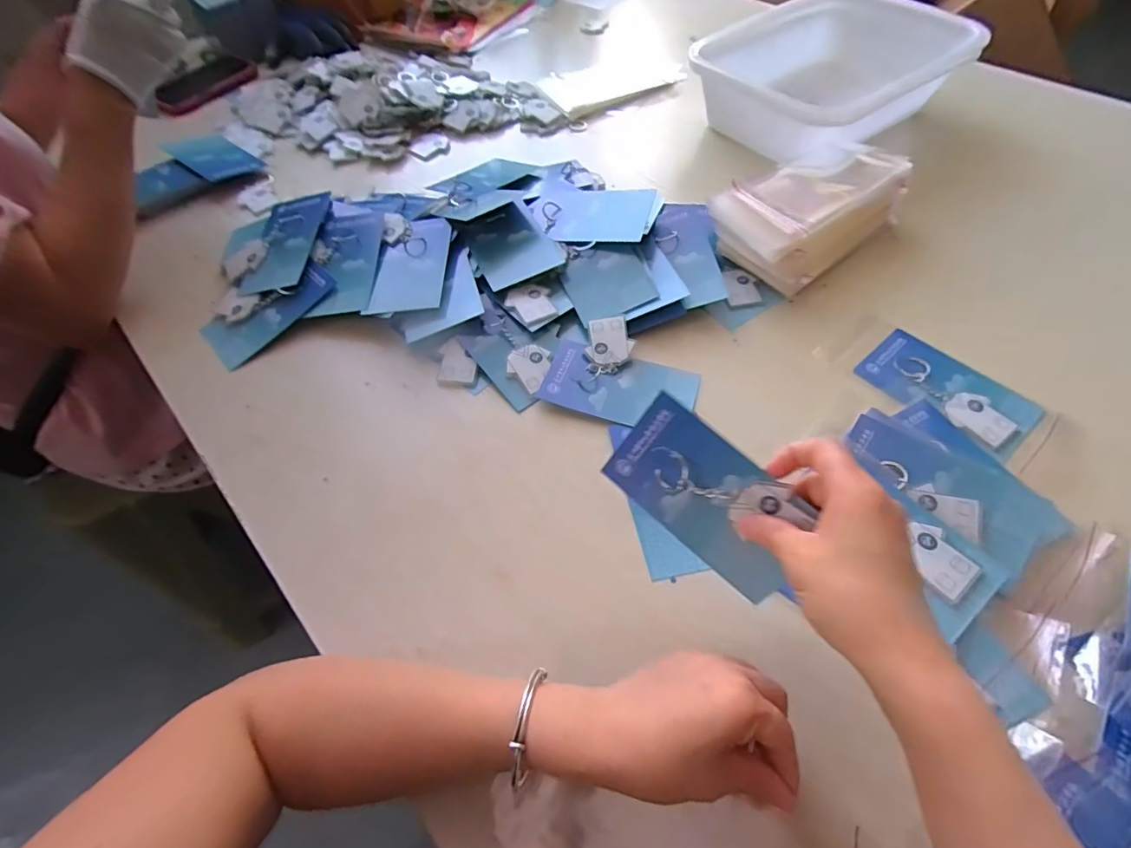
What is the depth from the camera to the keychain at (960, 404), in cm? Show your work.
Edges: (873, 348), (1027, 438)
Actual size across the view ≈ 15.9 cm
Apparent size = √((1027 - 873)² + (438 - 348)²) = 178 px
Focal length ≈ 510 px
Distance from the camera = focal length · actual size / apparent size = 510 · 15.9 / 178 = 45.6 cm
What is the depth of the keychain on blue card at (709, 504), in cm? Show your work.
Edges: (617, 448), (792, 596)
Actual size across the view ≈ 14.8 cm
Apparent size = √((792 - 617)² + (596 - 448)²) = 229 px
Distance from the camera = focal length · actual size / apparent size = 510 · 14.8 / 229 = 33.0 cm
